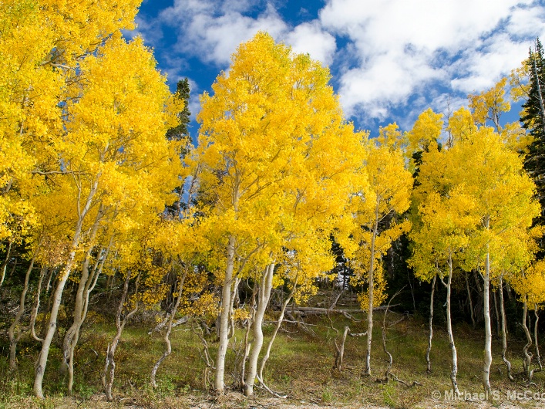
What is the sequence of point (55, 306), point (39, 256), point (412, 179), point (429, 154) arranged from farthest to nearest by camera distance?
point (429, 154), point (412, 179), point (39, 256), point (55, 306)

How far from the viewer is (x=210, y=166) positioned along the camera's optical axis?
1025 centimetres

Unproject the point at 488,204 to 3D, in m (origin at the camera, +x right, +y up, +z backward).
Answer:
(7.93, -0.01, -12.02)

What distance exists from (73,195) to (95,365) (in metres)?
6.04

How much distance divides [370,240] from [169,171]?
9360 millimetres

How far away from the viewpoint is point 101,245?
10.2 metres

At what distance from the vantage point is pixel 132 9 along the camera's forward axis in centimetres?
1050

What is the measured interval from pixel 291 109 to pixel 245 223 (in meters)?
3.60

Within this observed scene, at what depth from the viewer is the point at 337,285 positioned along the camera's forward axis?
2951cm

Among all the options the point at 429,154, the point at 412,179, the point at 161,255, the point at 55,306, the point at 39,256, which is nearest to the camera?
the point at 55,306

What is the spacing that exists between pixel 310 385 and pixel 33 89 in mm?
11664

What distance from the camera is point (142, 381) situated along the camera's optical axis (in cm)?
1028

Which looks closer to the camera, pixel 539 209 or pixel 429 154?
pixel 539 209

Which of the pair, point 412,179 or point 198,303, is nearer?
point 198,303

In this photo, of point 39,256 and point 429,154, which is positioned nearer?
point 39,256

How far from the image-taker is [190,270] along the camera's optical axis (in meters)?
11.6

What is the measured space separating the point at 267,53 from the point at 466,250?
9.68 metres

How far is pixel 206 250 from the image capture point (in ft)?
29.3

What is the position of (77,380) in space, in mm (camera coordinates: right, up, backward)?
(-5745, -5192, -9832)

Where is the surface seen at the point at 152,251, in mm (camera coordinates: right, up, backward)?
(-3780, -1468, -10458)

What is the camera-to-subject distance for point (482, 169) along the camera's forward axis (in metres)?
12.4

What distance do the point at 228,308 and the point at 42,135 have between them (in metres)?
6.08

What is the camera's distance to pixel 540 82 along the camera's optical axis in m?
17.4
